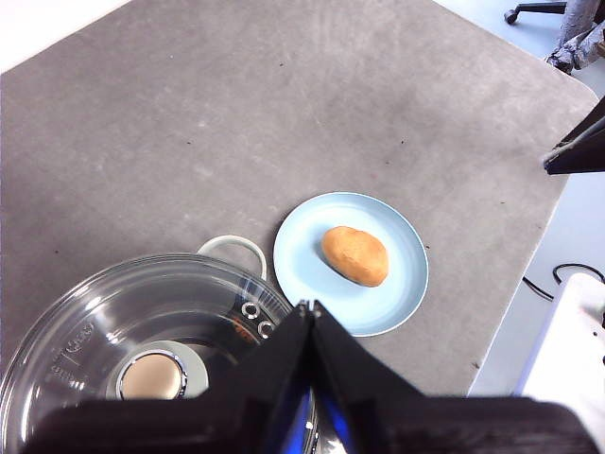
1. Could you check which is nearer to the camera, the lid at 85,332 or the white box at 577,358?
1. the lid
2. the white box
1
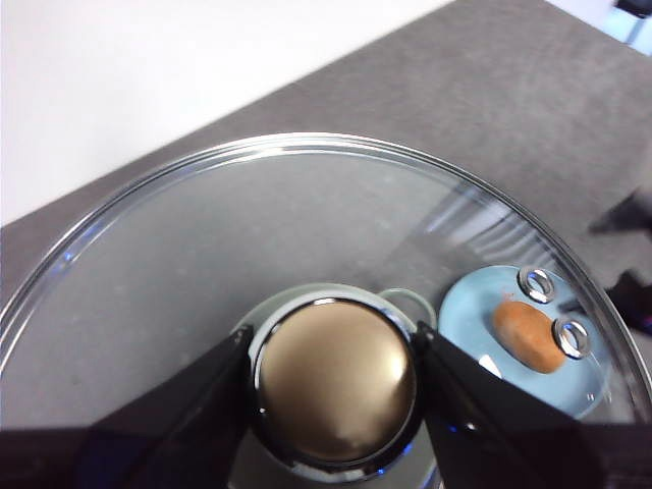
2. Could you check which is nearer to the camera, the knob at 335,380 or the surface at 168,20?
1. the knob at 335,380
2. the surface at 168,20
1
